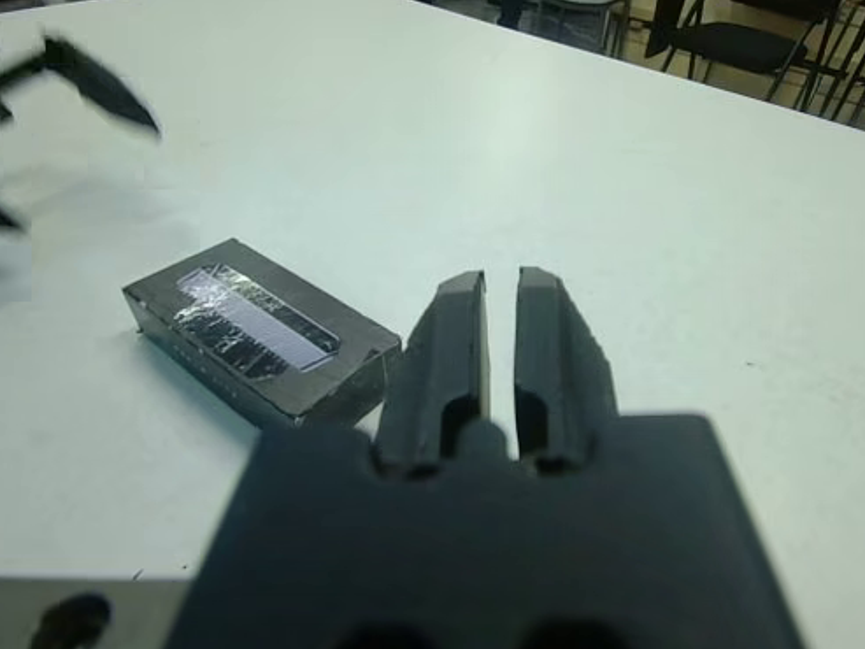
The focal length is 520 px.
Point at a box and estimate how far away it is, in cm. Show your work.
Position in the image: (272, 344)
Endpoints: (221, 396), (294, 276)
Span in the image = sqrt((294 - 221)^2 + (396 - 276)^2) = 140 px
Real span ≈ 6.1 cm
Distance from the camera = focal length * real span / span in the image = 520 * 6.1 / 140 = 22.7 cm
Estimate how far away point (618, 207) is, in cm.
36.9
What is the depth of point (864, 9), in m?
2.02
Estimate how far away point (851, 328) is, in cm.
28.9
